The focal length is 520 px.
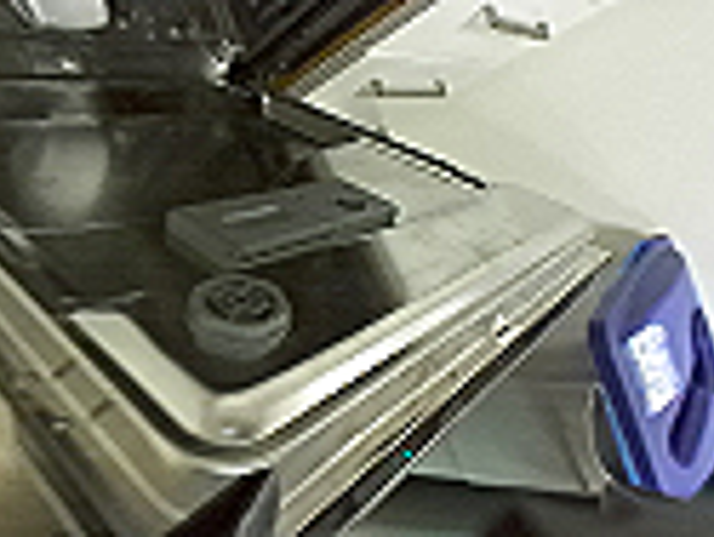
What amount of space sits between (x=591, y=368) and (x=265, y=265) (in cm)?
52.3

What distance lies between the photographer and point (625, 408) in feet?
2.098

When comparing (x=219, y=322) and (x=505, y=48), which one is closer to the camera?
(x=219, y=322)

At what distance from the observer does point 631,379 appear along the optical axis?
0.646 meters

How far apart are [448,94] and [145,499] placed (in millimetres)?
1169

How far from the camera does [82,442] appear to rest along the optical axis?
24.5 centimetres

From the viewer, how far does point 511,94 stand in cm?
116.2

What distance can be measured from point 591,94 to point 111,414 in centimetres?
110.6

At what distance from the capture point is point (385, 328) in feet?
1.015

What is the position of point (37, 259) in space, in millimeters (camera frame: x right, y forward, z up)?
(-192, 307, 5)

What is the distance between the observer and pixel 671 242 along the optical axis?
99.2 cm

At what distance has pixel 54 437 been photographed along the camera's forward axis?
0.821 ft

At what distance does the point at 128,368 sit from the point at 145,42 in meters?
0.767

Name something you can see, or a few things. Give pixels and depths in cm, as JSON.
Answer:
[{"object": "round grey cap", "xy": [237, 311], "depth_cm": 26.1}]

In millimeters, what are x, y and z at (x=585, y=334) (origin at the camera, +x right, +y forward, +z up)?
(322, 736, -93)

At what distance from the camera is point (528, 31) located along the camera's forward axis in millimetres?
880

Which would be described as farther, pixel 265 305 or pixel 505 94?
pixel 505 94

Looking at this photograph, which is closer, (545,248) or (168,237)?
(168,237)
